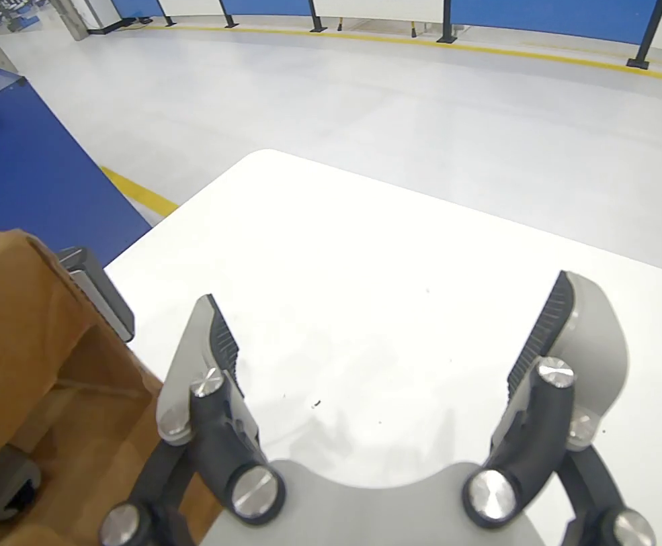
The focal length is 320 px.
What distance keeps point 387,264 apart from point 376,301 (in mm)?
69

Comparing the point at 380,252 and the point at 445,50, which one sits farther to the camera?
the point at 445,50

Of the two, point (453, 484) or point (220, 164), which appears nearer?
point (453, 484)

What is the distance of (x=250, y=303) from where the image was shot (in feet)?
1.62

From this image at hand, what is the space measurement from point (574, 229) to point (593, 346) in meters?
1.54

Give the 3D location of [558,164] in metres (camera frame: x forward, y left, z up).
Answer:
(1.478, -1.148, 0.546)

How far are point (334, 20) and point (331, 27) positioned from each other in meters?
0.09

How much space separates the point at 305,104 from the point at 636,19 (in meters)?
2.26

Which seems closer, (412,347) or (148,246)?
(412,347)

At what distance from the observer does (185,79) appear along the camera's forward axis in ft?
10.32

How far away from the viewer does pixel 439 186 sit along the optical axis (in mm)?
1560

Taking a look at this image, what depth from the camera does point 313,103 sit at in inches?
92.96

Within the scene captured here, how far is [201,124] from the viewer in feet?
8.20

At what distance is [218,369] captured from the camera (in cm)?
8.7

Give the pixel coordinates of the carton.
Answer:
[5, 365]

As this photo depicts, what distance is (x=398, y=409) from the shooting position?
0.36 meters

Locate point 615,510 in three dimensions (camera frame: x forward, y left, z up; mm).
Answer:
(57, -60, -50)

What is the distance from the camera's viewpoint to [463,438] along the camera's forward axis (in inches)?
12.73
